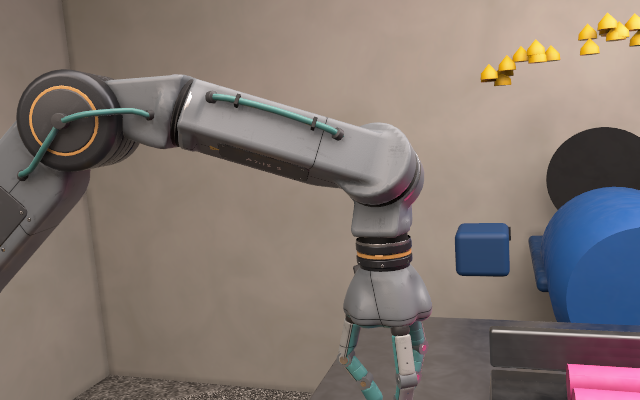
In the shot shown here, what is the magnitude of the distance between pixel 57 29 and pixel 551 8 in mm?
2394

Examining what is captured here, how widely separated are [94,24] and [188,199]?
1033 mm

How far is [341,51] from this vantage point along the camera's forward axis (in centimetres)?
253.2

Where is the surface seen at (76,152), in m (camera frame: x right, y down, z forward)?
(-0.238, -0.046, 0.547)

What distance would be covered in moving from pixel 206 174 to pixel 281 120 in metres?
2.345

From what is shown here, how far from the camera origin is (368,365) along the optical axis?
4.182ft

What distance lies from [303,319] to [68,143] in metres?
2.351

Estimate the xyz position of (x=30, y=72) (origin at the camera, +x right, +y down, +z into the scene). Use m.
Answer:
(-1.418, -0.624, 2.743)

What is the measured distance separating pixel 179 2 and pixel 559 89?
1801 mm

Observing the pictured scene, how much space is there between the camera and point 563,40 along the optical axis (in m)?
2.249

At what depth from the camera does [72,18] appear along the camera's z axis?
9.658 feet

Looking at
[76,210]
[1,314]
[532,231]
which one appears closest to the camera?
[532,231]

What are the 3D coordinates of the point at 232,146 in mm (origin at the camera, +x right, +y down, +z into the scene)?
(-87, -53, 559)

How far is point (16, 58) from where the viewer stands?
8.746 feet

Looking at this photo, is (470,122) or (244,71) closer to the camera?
(470,122)

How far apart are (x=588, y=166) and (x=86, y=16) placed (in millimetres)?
2516

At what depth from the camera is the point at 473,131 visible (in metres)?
2.409

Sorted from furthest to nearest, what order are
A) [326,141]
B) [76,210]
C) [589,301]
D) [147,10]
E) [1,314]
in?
[76,210]
[147,10]
[1,314]
[589,301]
[326,141]

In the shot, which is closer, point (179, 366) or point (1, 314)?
point (1, 314)

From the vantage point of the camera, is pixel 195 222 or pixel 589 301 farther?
pixel 195 222

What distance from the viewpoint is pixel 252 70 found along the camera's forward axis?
2678mm

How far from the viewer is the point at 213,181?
9.297 ft

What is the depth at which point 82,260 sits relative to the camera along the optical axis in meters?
3.048
